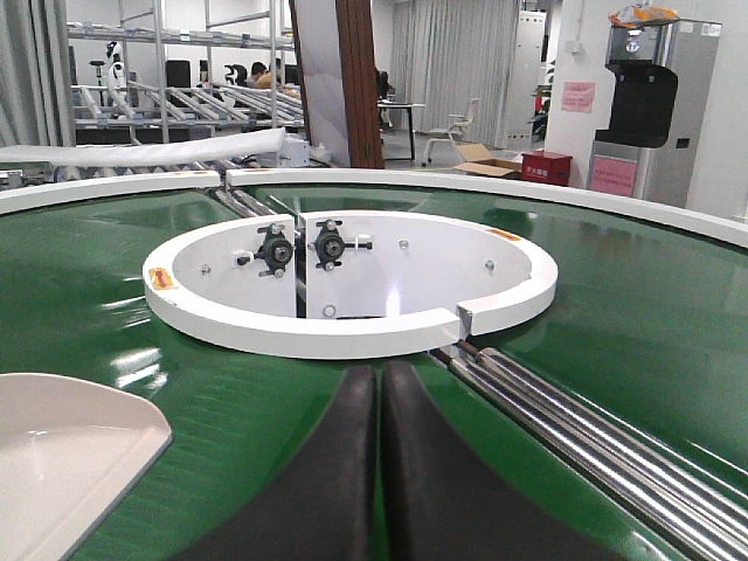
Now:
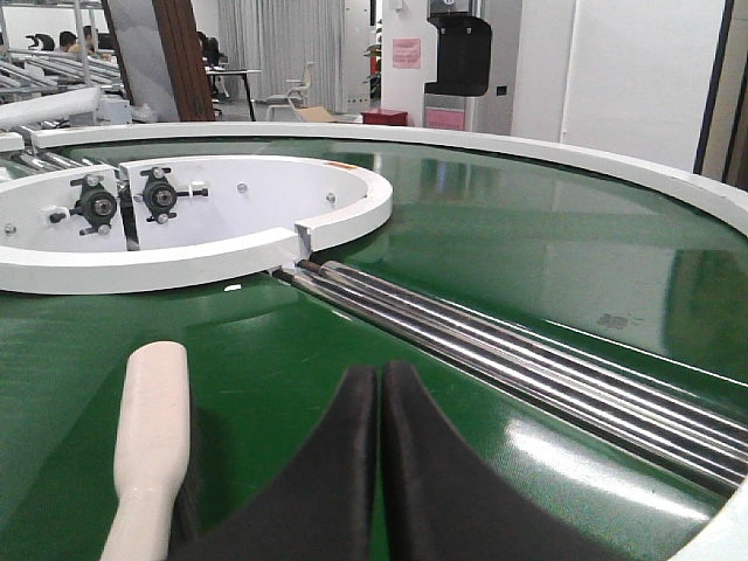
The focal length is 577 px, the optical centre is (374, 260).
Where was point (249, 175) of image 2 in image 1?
[411, 233]
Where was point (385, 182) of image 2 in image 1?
[550, 261]
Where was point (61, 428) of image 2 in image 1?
[243, 498]
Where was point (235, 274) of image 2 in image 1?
[398, 352]
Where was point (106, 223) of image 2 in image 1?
[282, 268]
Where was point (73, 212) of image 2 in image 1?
[256, 256]
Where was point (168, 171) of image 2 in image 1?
[340, 223]
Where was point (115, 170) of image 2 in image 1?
[295, 219]
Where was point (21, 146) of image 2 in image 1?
[217, 183]
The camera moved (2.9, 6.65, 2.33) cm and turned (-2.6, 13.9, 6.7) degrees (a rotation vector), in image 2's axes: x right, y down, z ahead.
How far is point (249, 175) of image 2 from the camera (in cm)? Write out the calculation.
In image 1: (411, 233)
Lens distortion: small
Corrected for the turn = (411, 233) rotated by (2.6, -13.9, -6.7) degrees = (265, 210)
Parallax in y = 210 - 175 = 35 px
Pixels from centre = 210 - 260 = -50 px
Depth = (focal length * move down - pixels from centre * move ahead) / parallax = (577 * 6.65 - (-50) * 2.33) / 35 = (3837.05 - (-116.5)) / 35 = 3953.55 / 35 = 113.0 cm
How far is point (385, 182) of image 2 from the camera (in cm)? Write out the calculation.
In image 1: (550, 261)
Lens distortion: small
Corrected for the turn = (550, 261) rotated by (2.6, -13.9, -6.7) degrees = (403, 224)
Parallax in y = 224 - 182 = 42 px
Pixels from centre = 224 - 260 = -36 px
Depth = (focal length * move down - pixels from centre * move ahead) / parallax = (577 * 6.65 - (-36) * 2.33) / 42 = (3837.05 - (-83.88)) / 42 = 3920.93 / 42 = 93.4 cm
